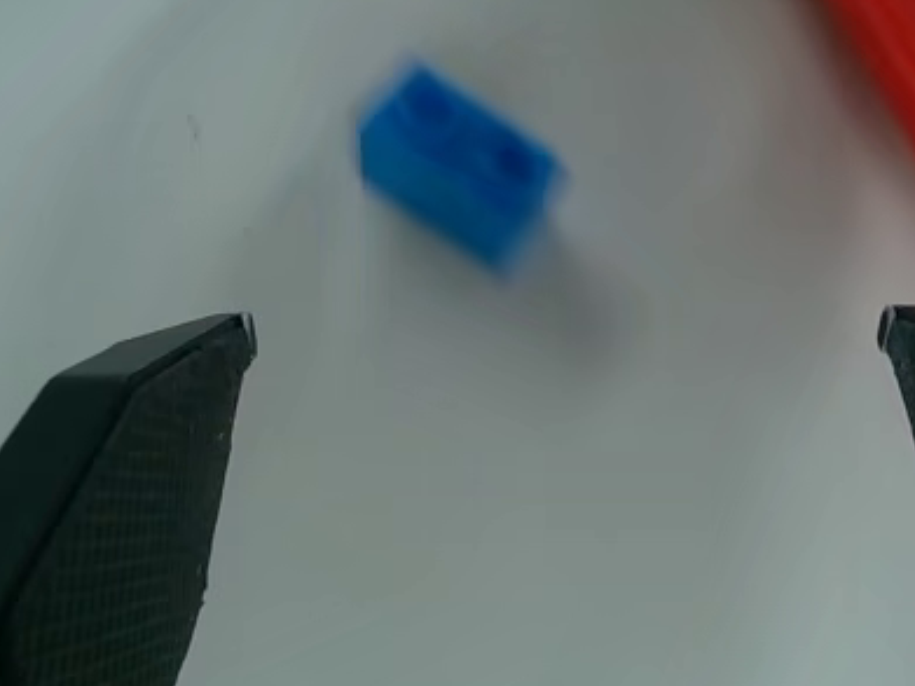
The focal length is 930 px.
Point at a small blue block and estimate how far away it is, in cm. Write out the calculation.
Location: (441, 153)
Edge pixels: (374, 111), (541, 223)
Span in the image = √((541 - 374)² + (223 - 111)²) = 201 px
True span ≈ 3.4 cm
Distance from the camera = focal length × true span / span in the image = 930 × 3.4 / 201 = 15.7 cm
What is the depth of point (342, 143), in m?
0.176
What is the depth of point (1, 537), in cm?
6.0
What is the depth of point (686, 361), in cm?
16.4
